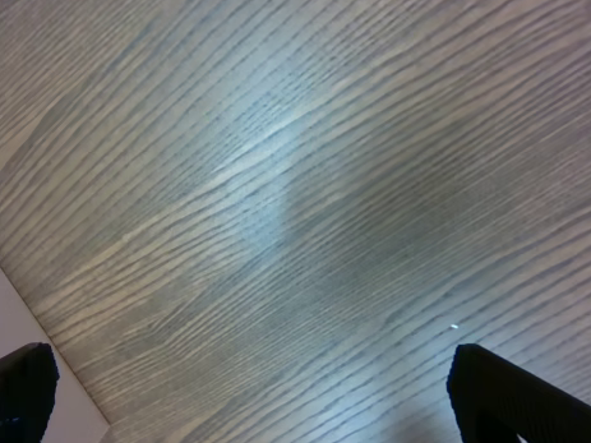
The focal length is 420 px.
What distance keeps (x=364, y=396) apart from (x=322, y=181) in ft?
0.571

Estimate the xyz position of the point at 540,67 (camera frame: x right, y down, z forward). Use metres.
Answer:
(0.160, -0.102, 0.291)

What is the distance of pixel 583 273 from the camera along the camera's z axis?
1.023 feet

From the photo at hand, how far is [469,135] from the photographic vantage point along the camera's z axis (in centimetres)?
30.1

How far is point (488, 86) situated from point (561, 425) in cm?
27.3

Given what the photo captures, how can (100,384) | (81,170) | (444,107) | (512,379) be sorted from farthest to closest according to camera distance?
(100,384) > (81,170) > (444,107) > (512,379)

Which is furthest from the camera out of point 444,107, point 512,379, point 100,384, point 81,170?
point 100,384

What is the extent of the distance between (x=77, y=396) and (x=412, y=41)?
391 millimetres

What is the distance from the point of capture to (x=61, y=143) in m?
0.319

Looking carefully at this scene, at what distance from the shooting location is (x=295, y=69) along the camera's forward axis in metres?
0.300

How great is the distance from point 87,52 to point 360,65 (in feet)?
0.689

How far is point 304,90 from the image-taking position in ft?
0.990

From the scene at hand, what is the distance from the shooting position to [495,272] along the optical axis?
0.315 m

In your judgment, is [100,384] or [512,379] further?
[100,384]

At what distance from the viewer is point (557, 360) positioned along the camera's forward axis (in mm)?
323

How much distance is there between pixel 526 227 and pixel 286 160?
17.5 cm

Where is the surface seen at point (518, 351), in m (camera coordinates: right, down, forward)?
(0.162, 0.095, 0.324)

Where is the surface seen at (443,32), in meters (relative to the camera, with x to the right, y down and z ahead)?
(0.099, -0.128, 0.290)

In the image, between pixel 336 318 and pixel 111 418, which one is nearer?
pixel 336 318

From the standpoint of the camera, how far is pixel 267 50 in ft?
0.980

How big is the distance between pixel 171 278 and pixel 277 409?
13.9 cm

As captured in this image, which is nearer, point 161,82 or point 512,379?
point 512,379

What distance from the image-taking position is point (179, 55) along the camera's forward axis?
30.3cm
